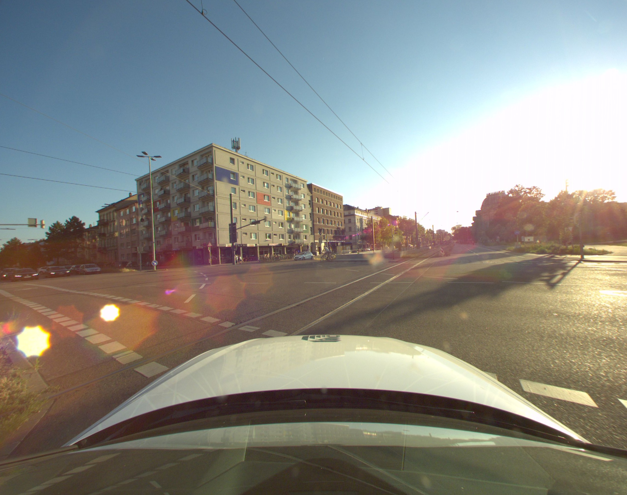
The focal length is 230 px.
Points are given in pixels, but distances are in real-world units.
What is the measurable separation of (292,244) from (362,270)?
1746 inches

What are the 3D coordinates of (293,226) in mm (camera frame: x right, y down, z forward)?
(-6331, -5046, 60234)

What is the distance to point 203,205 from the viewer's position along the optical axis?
141ft

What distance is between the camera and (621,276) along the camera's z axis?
8.47 m

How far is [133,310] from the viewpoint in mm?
6472

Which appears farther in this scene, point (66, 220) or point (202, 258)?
point (66, 220)

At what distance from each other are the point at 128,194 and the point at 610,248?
101 meters

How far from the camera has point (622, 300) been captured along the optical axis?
538 cm

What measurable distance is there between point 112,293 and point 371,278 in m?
11.1

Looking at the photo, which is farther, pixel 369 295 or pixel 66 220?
pixel 66 220

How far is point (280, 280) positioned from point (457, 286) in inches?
300

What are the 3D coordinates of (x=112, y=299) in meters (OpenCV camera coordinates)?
(-7.39, 1.89, 8.42)

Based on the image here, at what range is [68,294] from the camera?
34.9 ft

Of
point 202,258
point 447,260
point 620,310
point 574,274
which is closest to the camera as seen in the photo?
point 620,310

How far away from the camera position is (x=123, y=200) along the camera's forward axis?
65.4m

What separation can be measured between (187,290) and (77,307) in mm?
3261

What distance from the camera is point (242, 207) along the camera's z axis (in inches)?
1798

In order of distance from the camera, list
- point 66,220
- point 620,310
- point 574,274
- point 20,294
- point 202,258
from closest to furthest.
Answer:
point 620,310, point 574,274, point 20,294, point 202,258, point 66,220

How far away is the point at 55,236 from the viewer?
7785cm

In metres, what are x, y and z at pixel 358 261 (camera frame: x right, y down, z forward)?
(4.18, 1.53, 23.99)

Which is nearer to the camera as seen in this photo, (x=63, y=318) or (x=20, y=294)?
(x=63, y=318)

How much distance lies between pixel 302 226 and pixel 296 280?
51.4 metres

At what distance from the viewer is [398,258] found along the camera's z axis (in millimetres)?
24954
